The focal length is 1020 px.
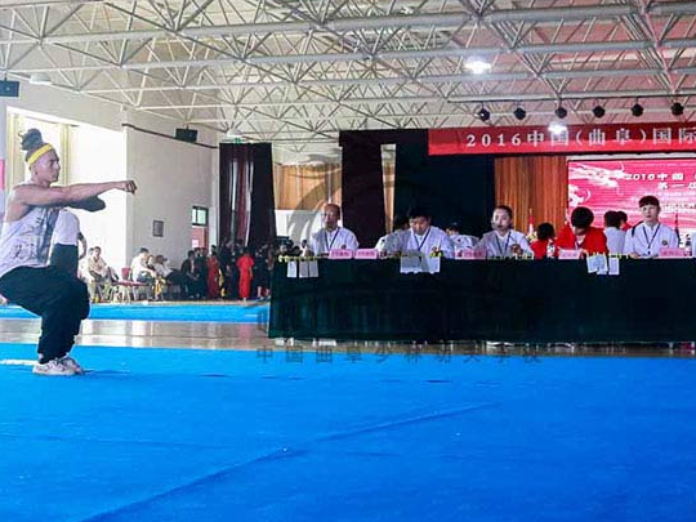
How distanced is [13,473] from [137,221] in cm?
1931

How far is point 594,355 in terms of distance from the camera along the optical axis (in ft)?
24.9

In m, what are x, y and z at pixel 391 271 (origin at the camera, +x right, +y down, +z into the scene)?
(0.37, 0.09, 8.60)

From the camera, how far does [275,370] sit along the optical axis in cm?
636

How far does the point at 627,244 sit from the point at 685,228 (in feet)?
30.0

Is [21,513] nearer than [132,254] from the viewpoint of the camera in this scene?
Yes

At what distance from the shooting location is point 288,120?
24884 millimetres

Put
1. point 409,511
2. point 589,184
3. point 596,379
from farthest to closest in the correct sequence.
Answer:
point 589,184 → point 596,379 → point 409,511

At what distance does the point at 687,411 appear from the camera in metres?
4.34

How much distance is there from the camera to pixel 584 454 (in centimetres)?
329

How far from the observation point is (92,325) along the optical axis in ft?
38.3

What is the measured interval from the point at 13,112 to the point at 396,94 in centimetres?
802

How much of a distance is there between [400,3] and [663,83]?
6.84m

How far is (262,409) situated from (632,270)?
4420 millimetres

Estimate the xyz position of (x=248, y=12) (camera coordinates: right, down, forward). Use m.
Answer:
(-1.74, -4.34, 17.79)

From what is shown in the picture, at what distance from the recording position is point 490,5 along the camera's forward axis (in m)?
14.4

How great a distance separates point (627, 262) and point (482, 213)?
1020cm

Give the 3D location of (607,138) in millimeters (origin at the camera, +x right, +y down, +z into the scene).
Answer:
(3898, -1837, 15068)

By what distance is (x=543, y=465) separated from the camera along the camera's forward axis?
3.09m

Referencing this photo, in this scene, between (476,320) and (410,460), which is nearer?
(410,460)

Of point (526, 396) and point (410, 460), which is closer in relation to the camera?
point (410, 460)

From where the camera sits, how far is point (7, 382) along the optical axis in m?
5.51

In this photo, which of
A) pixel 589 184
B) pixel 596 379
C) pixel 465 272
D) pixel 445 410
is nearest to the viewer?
pixel 445 410
